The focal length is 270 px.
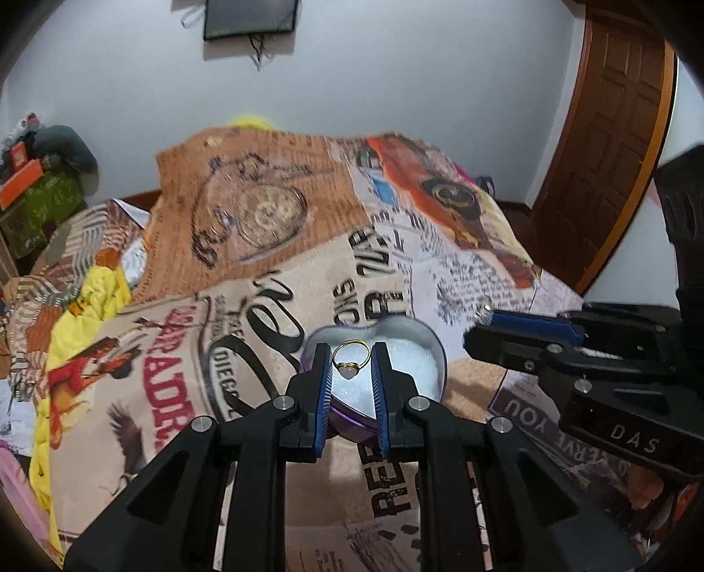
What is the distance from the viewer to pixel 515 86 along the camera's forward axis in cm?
113.4

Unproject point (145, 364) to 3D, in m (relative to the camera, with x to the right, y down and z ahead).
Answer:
(-0.169, 0.066, 0.165)

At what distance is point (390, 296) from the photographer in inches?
9.99

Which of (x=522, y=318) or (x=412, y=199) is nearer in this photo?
(x=522, y=318)

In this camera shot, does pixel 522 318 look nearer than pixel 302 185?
Yes

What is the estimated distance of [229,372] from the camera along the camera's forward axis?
0.185 m

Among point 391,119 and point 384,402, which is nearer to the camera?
point 384,402

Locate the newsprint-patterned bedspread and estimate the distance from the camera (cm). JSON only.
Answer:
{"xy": [273, 247], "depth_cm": 41.9}

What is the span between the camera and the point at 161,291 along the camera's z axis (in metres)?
0.356

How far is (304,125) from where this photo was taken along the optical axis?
3.757 ft

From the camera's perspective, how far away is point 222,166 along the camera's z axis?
0.425 meters

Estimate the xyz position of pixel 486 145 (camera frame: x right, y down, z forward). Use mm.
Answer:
(873, -896, 1446)

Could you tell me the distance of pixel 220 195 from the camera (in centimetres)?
41.5

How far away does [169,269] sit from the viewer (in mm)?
380

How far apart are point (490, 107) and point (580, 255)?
116.8 cm

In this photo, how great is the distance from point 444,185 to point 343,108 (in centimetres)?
85.0

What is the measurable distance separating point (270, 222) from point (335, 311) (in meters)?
0.272

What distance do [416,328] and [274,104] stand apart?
1.264m
